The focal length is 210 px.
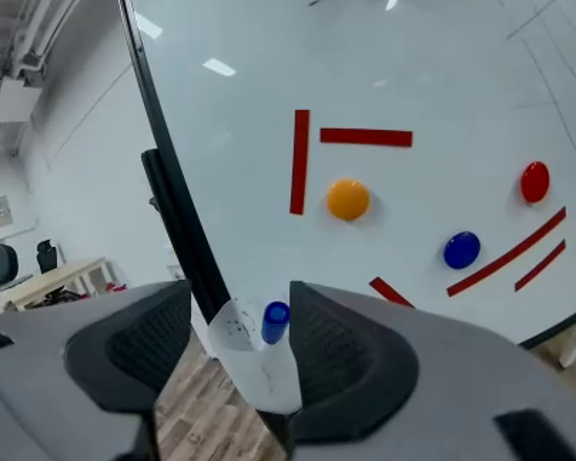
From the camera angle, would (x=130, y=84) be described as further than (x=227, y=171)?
Yes

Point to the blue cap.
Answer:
(274,320)

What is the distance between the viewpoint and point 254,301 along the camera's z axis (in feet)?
0.720

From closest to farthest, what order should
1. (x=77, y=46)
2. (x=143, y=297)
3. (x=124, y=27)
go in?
(x=143, y=297), (x=124, y=27), (x=77, y=46)

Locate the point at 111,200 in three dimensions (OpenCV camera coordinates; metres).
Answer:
(-1.580, -0.196, 1.526)

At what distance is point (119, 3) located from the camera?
114mm

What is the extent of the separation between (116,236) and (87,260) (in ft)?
2.661

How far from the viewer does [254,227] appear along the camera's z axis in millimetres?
188

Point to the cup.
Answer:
(254,368)

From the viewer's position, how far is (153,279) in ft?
5.608

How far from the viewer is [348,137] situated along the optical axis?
0.142 m

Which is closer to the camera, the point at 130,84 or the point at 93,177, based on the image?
the point at 130,84

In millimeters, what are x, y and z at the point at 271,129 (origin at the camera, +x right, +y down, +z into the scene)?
(-10, -76, 151)

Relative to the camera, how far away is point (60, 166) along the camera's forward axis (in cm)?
163.7

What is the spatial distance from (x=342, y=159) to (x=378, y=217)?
0.050m

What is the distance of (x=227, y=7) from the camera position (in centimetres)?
11.2

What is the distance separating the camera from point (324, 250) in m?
0.180

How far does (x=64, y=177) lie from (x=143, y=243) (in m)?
1.620

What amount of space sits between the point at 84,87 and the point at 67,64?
0.598 metres
